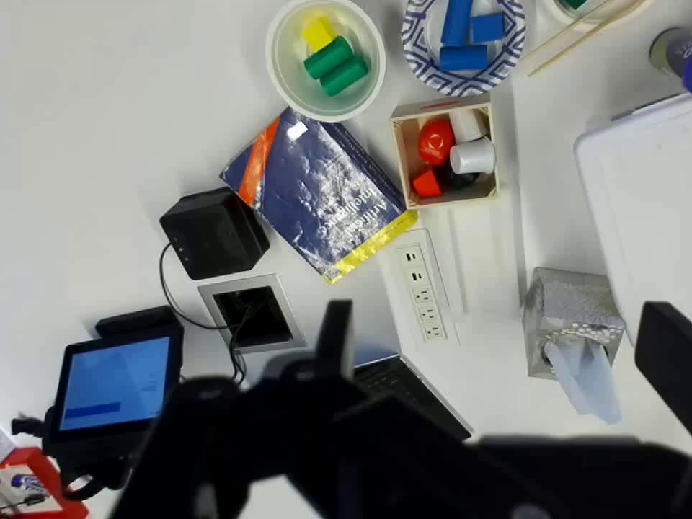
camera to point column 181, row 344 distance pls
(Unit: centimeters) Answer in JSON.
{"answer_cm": 99.9}
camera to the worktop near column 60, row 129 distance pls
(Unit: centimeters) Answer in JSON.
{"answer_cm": 87.1}
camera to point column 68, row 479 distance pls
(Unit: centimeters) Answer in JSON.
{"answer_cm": 100.4}
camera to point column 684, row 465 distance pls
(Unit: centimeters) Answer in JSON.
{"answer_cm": 8.1}
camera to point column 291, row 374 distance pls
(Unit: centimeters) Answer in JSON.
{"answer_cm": 11.5}
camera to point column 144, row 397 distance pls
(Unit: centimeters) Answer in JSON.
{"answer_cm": 94.2}
